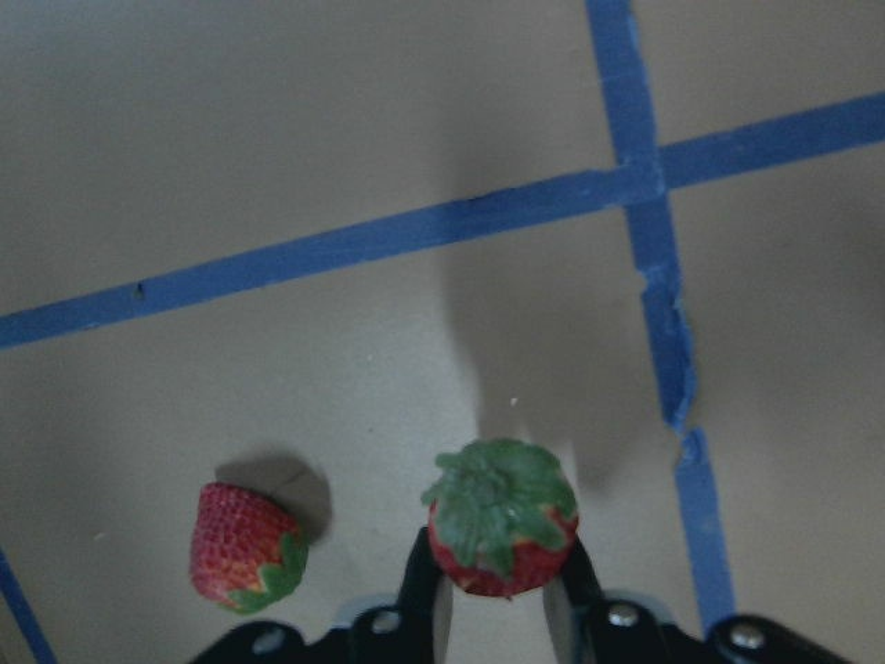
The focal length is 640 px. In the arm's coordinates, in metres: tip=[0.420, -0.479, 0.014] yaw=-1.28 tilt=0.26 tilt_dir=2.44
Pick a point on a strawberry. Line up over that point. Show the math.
Strawberry: at (501, 520)
Where the gripper would land: (503, 525)
Offset right in the image ≈ 0.005 m
Offset up in the image ≈ 0.025 m
Image right, in the arm's axes = (cos(yaw), sin(yaw)) = (cos(-1.28), sin(-1.28)) = (0.287, -0.958)
Image up, in the arm's axes = (-sin(yaw), cos(yaw)) = (0.958, 0.287)
Move = offset right × image right + offset up × image up = 0.005 × (0.287, -0.958) + 0.025 × (0.958, 0.287) = (0.025, 0.002) m
New position = tip + move = (0.420, -0.479) + (0.025, 0.002) = (0.445, -0.477) m
Length of the move = √(0.025² + 0.002²) = 0.025 m
Lined up before the move (within 0.02 m)? 0.025 ≥ 0.02, so no
